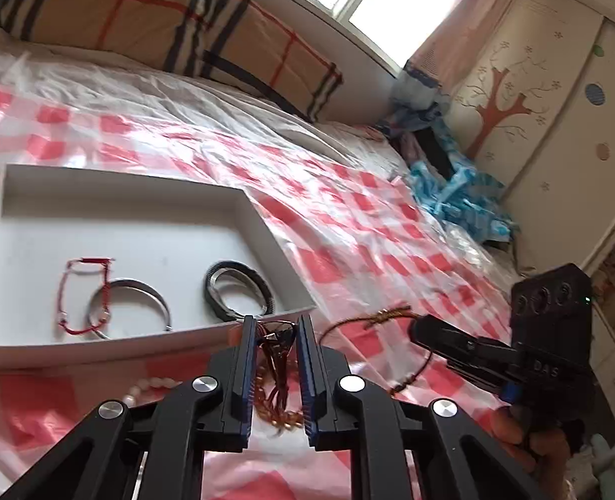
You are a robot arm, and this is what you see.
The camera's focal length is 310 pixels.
Q: Please report the distance between the lens and the spot at pixel (253, 467). A rough figure will do.
A: 174 mm
Q: Taking the spot at pixel (348, 390) as the reference, how far behind it is the spot at pixel (257, 36) in depth? A rough figure will do.
A: 723 mm
Q: Is the spot at pixel (125, 37) further away from the camera than the spot at pixel (159, 362)?
A: yes
Q: If I'm looking through this camera, how far away is the spot at pixel (126, 90)? A rough figure will do.
A: 516 mm
Q: How far back from the lens is the spot at pixel (283, 496)? A rough figure will do.
A: 164 mm
